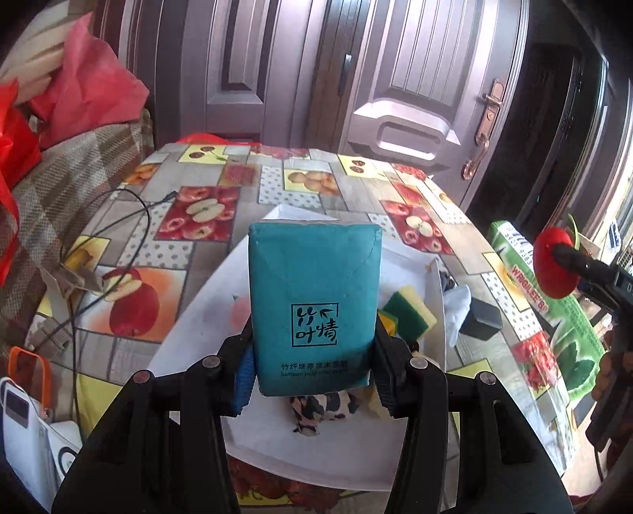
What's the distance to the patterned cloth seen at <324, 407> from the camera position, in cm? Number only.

17.0

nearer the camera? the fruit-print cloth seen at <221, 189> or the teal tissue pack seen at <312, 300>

teal tissue pack

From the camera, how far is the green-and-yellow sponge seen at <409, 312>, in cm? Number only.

25.2

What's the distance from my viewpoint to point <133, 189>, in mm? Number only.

378

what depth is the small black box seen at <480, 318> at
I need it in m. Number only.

0.267

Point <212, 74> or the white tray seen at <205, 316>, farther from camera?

point <212, 74>

